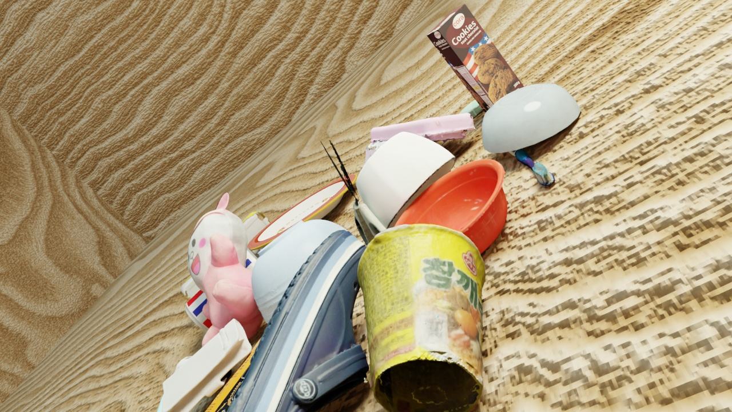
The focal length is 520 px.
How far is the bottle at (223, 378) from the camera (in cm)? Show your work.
Edges: (177, 363), (233, 372)
Actual size ≈ 7.3 cm
Size in pixels = √((233 − 177)² + (372 − 363)²) = 57 px
Depth = focal length × actual size / size in pixels = 520 × 7.3 / 57 = 66.6 cm
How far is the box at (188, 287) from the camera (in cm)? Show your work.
Edges: (265, 216), (187, 299)
Actual size ≈ 21.8 cm
Size in pixels = √((265 − 187)² + (299 − 216)²) = 114 px
Depth = focal length × actual size / size in pixels = 520 × 21.8 / 114 = 99.4 cm
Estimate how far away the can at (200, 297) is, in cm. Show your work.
Edges: (251, 250), (196, 324)
Actual size ≈ 14.4 cm
Size in pixels = √((251 − 196)² + (324 − 250)²) = 92 px
Depth = focal length × actual size / size in pixels = 520 × 14.4 / 92 = 81.4 cm
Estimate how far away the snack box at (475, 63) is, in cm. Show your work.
Edges: (445, 17), (502, 97)
Actual size ≈ 12.8 cm
Size in pixels = √((502 − 445)² + (97 − 17)²) = 98 px
Depth = focal length × actual size / size in pixels = 520 × 12.8 / 98 = 67.9 cm
